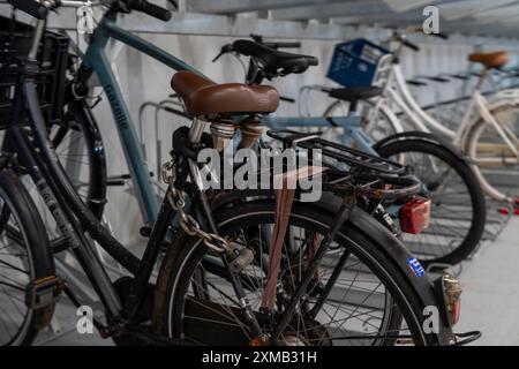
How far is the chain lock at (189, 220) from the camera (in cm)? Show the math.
Edge pixels: (163, 164), (222, 253)
Real size ~ 26.0 cm
Size in pixels = sqrt((222 - 163)**2 + (253 - 164)**2) = 107 px
Focal length ~ 590 px
Depth = focal length * real size / size in pixels = 590 * 26.0 / 107 = 143.4 cm
